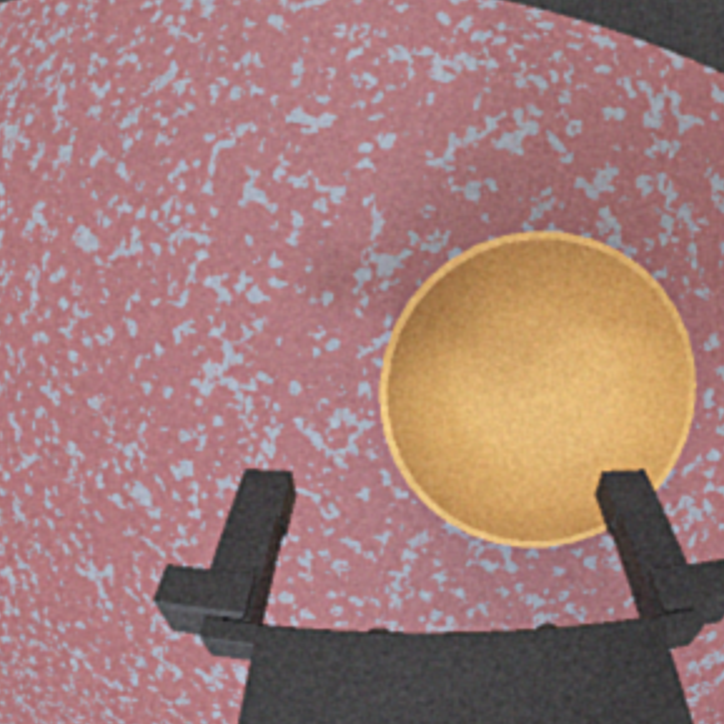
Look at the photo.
> how much further is pixel 71,527 than the bowl at 534,387 from the cam
Reply in plain English.
7 cm, approximately.
> am i right that pixel 144,642 is further from camera than pixel 356,88
Yes or no?
Yes
> checking depth order, pixel 469,311 or pixel 111,149 nearer the camera? Reply in plain English.
Going with pixel 469,311.
> Report the depth value at pixel 660,38. Reply in plain English.
Roughly 74 cm.
> What distance separates the bowl at 534,387 from pixel 71,281? Reply in plain English.
~26 cm
> Estimate the camera's range to pixel 71,281. Reply in plain English.
Its depth is about 26 cm.
> Work out how far pixel 71,527 is from pixel 469,311. Reply in plain English.
It's about 28 cm.
